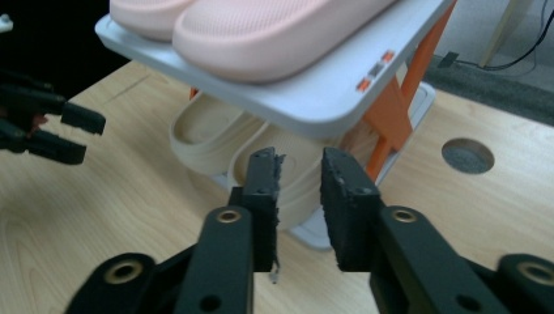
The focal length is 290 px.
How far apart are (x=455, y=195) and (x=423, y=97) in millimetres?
133

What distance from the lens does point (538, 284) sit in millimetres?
52

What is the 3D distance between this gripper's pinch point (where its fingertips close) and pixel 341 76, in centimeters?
6.8

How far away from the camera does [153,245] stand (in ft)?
0.973

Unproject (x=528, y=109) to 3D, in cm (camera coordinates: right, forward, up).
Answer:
(102.3, 114.4, 19.2)

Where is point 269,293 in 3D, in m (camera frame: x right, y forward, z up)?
(-0.006, 0.251, -0.121)

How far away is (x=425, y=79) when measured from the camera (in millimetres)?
1325

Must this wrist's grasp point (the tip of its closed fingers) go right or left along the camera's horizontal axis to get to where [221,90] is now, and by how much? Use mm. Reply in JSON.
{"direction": "left", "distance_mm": 40}

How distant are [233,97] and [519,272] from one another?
0.138 m

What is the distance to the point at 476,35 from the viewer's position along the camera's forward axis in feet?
4.482

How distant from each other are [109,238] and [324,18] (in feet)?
1.013

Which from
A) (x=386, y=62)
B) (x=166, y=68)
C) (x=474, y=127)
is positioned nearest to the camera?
(x=386, y=62)

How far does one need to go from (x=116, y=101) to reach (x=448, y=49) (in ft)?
5.129

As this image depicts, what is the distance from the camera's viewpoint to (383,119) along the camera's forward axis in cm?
21.5

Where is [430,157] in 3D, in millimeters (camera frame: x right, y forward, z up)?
(170, 312, -1)

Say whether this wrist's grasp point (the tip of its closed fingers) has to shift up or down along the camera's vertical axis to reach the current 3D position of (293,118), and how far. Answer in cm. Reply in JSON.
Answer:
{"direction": "up", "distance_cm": 2.5}

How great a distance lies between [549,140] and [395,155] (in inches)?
6.45

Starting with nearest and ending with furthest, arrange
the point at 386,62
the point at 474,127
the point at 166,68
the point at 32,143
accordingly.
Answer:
the point at 386,62 < the point at 166,68 < the point at 32,143 < the point at 474,127

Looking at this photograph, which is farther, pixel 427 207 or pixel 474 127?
pixel 474 127

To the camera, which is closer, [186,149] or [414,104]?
[186,149]

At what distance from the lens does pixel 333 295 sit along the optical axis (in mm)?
243

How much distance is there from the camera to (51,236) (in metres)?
0.322

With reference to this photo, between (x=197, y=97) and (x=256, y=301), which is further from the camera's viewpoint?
(x=197, y=97)

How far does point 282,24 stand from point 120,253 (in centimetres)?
28.3

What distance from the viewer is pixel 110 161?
0.381 metres

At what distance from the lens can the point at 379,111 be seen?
20.2cm

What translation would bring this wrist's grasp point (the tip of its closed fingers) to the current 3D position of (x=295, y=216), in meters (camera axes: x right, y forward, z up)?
(0.009, 0.147, -0.048)
